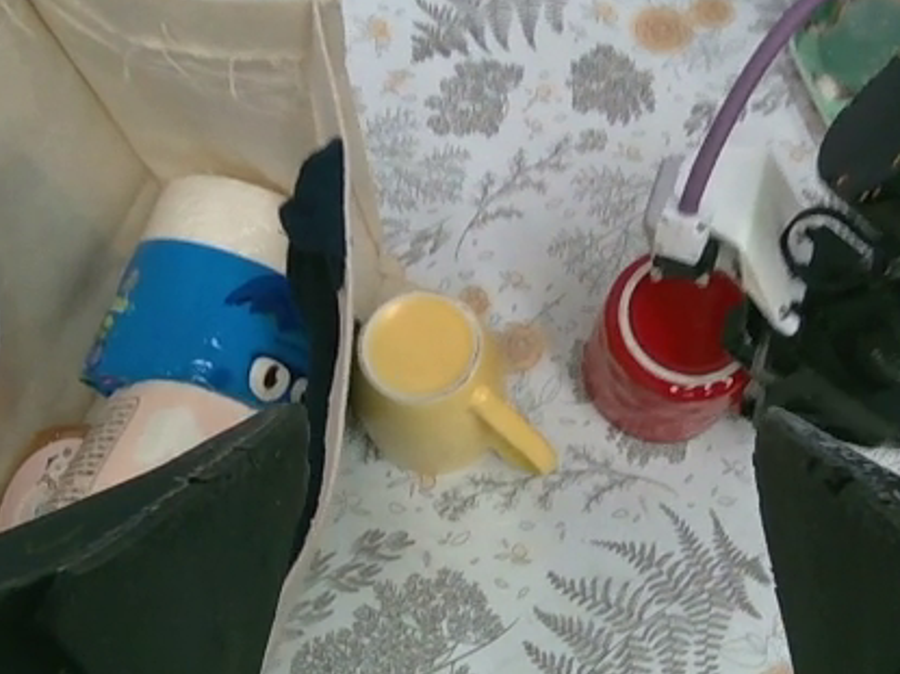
Prompt: Which side of the yellow cup at x=434, y=408 is its near side to the gripper, right or left, as the camera sees it?
Response: Right.

Prompt: Hauling the yellow cup at x=434, y=408 over to the red mug at x=660, y=376, which side of the yellow cup at x=434, y=408 is the leading side, left or right?
Response: Right.

Prompt: I want to add a text label beside the red mug at x=660, y=376 on its side facing the gripper. Should it go to the left or right of the red mug at x=660, y=376?
Response: Left.

